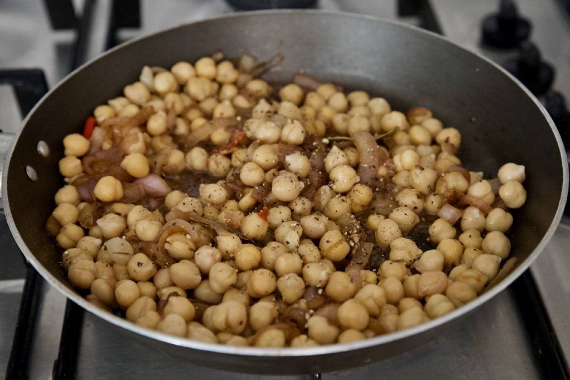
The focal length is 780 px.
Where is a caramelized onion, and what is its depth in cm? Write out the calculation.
Position in the image: (153, 186)
Edges: (137, 178), (168, 192)
Apparent size = √((168 - 137)² + (192 - 178)²) = 34 px
Actual size ≈ 1.5 cm
Depth = focal length × actual size / apparent size = 780 × 1.5 / 34 = 34.4 cm
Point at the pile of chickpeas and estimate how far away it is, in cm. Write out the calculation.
Position in the image: (284, 230)
Edges: (54, 196), (506, 230)
Apparent size = √((506 - 54)² + (230 - 196)²) = 453 px
Actual size ≈ 19.0 cm
Depth = focal length × actual size / apparent size = 780 × 19.0 / 453 = 32.7 cm
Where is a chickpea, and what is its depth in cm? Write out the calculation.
Position in the image: (404, 251)
Edges: (389, 246), (421, 255)
Apparent size = √((421 - 389)² + (255 - 246)²) = 33 px
Actual size ≈ 1.3 cm
Depth = focal length × actual size / apparent size = 780 × 1.3 / 33 = 30.7 cm
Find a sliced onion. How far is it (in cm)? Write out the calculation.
Position in the image: (366, 156)
Edges: (363, 131), (370, 184)
Apparent size = √((370 - 363)² + (184 - 131)²) = 53 px
Actual size ≈ 2.4 cm
Depth = focal length × actual size / apparent size = 780 × 2.4 / 53 = 35.3 cm
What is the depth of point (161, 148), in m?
0.363
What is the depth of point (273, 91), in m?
0.395
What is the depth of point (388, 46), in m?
0.381
